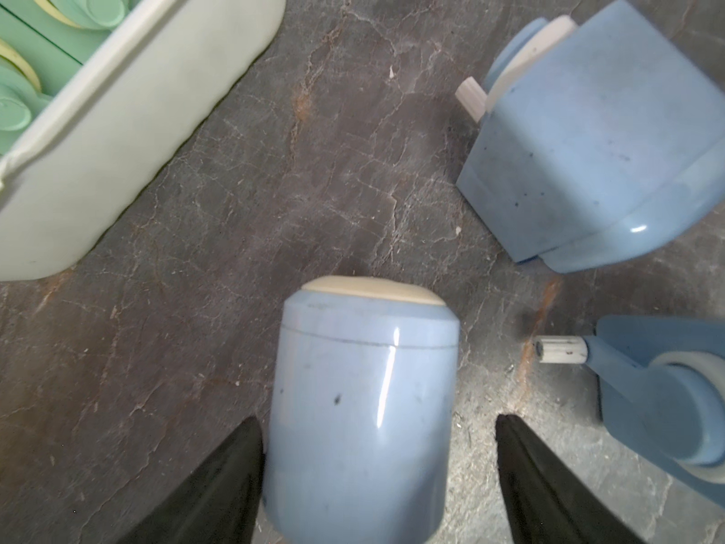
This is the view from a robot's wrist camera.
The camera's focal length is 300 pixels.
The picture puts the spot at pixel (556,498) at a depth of 64 mm.
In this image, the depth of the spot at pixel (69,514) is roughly 167 mm.
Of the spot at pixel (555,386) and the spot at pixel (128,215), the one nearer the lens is the spot at pixel (555,386).
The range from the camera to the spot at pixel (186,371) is 168 mm.
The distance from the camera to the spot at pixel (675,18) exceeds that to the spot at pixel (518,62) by 66 mm.
